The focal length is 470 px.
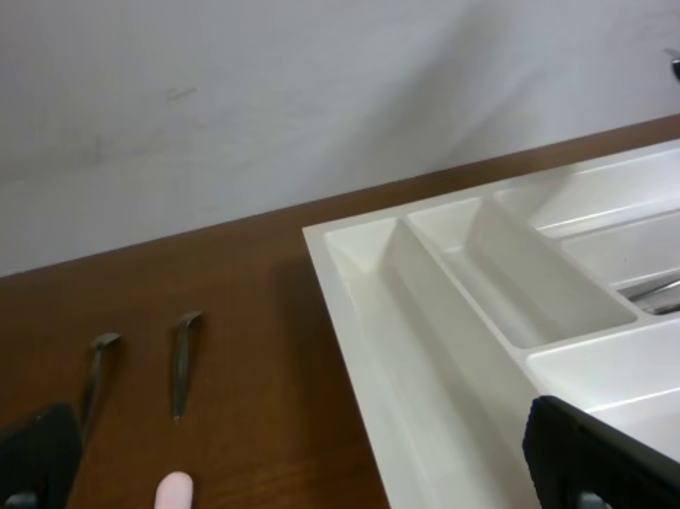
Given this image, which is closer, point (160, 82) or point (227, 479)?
point (227, 479)

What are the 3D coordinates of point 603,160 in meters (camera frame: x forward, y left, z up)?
(0.472, -0.253, 0.090)

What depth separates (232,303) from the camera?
1.458 ft

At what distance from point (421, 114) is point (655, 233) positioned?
0.321 m

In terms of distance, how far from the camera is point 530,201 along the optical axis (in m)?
0.461

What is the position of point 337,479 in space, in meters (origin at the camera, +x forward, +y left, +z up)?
(0.274, 0.002, -0.131)

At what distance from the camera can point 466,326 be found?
327 millimetres

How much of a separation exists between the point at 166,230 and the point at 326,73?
0.930ft

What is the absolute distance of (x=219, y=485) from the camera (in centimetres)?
27.9

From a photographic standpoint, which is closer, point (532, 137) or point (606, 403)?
point (606, 403)

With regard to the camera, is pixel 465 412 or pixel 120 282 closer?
pixel 465 412

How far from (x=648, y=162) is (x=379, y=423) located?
0.393 metres

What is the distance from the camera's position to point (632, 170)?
1.545 feet

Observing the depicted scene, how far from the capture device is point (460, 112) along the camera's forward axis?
2.061 ft

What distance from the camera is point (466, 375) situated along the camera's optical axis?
32.8cm

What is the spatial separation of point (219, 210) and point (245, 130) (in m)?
0.110

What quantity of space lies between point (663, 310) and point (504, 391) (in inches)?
6.19

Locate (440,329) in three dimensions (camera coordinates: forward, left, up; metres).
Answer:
(0.367, -0.076, -0.057)

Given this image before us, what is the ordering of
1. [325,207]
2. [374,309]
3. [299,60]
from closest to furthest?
[374,309], [299,60], [325,207]

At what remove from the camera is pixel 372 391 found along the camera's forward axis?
10.80 inches

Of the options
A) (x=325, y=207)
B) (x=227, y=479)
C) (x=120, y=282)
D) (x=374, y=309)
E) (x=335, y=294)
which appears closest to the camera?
(x=227, y=479)

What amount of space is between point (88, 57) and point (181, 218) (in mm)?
211

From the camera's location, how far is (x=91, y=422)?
33.4 cm
